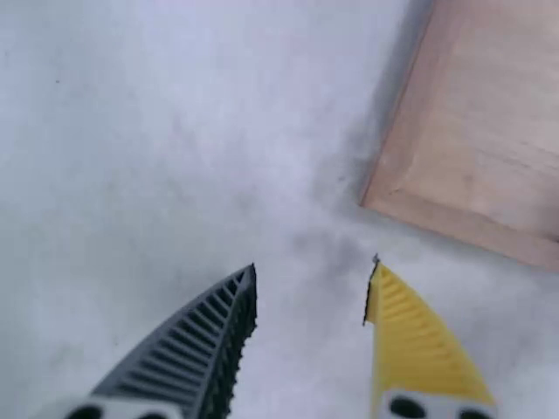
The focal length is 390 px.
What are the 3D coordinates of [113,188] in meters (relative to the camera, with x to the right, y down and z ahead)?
(-0.062, -0.008, 0.147)

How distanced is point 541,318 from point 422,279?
0.140 feet

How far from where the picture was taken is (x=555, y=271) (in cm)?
13.9

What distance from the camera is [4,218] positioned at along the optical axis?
149 mm

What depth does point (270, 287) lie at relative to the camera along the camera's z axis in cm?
14.9

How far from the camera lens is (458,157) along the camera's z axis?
13.6cm

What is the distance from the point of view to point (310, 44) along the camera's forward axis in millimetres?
138

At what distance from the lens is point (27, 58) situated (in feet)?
0.472

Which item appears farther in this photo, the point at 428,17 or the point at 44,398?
the point at 44,398

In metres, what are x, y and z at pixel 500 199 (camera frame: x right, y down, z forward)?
(0.077, -0.004, 0.138)

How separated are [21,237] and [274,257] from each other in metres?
0.097

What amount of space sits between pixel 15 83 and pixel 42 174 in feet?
0.112

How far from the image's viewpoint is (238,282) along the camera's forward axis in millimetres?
119

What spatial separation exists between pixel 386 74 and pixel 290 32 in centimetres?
3.7

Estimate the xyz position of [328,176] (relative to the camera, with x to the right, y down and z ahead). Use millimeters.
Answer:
(18, -12, 143)

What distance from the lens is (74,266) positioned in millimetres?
151

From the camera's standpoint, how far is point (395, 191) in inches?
5.48

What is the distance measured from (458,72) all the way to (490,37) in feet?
0.048

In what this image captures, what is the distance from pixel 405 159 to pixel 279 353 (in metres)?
0.086
